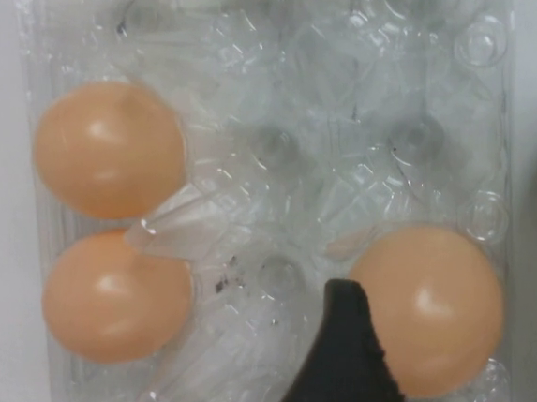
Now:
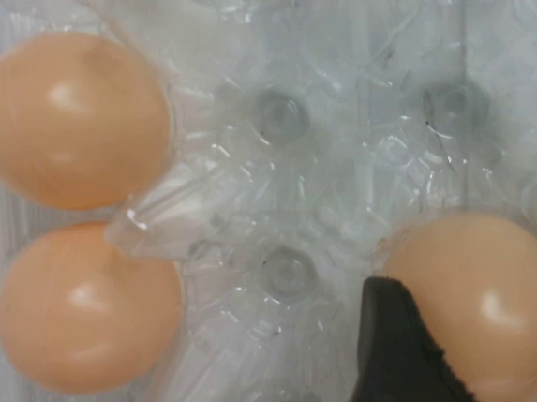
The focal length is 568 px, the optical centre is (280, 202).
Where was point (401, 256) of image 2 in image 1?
[364, 265]
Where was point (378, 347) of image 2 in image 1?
on the gripper
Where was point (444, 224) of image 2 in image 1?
[396, 237]
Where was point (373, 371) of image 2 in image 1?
on the gripper
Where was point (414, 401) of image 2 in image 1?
on the gripper
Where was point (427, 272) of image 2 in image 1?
[382, 276]
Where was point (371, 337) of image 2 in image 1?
on the gripper
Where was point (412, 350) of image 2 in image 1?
on the gripper
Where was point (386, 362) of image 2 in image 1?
on the gripper
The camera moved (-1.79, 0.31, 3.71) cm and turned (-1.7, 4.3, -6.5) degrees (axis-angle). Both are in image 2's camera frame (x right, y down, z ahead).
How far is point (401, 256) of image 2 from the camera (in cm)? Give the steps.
In image 1: (364, 265)
Lens distortion: small
With the camera's turn undone = (364, 265) rotated by (1.7, -4.3, 6.5) degrees = (314, 254)
Parallax in x = 314 - 401 = -87 px
Pixels from centre = 314 - 280 = 34 px
Depth = (focal length * move right - pixels from centre * move ahead) / parallax = (568 * (-1.79) - 34 * 3.71) / (-87) = (-1016.72 - 126.14) / (-87) = -1142.86 / (-87) = 13.1 cm
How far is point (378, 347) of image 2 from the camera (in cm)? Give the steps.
In image 1: it moves with the camera, so can't triangulate
Depth ~ 8.4 cm
